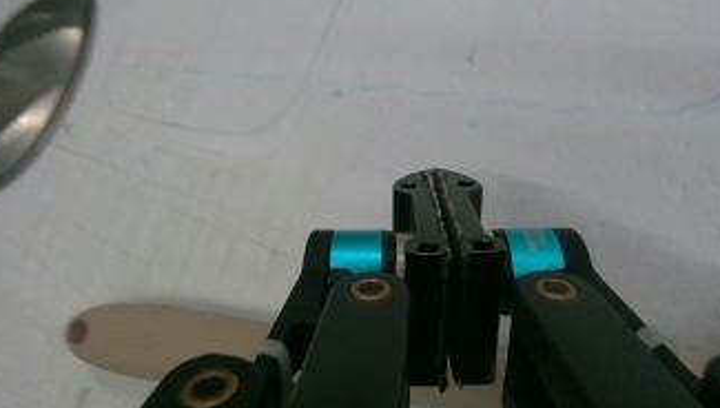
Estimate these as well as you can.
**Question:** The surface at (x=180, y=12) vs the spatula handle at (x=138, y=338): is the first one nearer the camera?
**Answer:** no

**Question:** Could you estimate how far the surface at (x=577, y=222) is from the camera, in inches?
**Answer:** 4.3

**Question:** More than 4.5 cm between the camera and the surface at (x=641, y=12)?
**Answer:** yes

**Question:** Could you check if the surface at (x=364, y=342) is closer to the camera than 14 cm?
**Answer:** yes

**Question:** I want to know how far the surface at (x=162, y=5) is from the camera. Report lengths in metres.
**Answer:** 0.243

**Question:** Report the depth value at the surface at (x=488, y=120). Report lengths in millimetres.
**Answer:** 127

